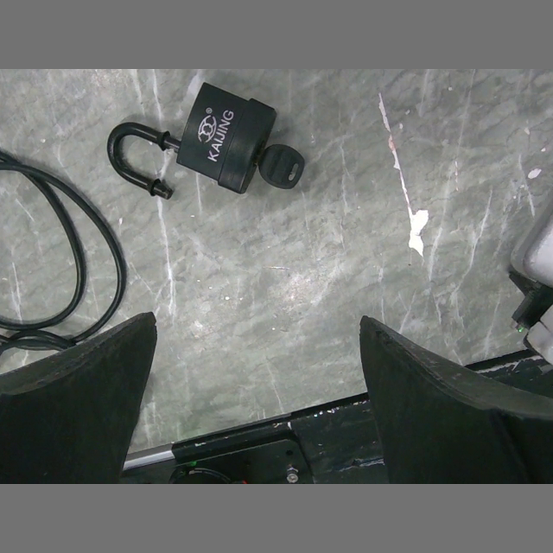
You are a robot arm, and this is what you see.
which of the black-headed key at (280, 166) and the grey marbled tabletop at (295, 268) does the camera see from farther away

the grey marbled tabletop

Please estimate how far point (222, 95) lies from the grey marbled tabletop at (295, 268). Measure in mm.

128 millimetres

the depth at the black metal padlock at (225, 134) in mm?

230 millimetres

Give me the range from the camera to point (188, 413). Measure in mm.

332 millimetres

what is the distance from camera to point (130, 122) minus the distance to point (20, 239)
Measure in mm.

-39 millimetres

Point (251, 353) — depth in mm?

309 millimetres

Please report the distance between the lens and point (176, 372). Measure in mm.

319 millimetres

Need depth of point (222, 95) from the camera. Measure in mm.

228 millimetres

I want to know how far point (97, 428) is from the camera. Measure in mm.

99 millimetres

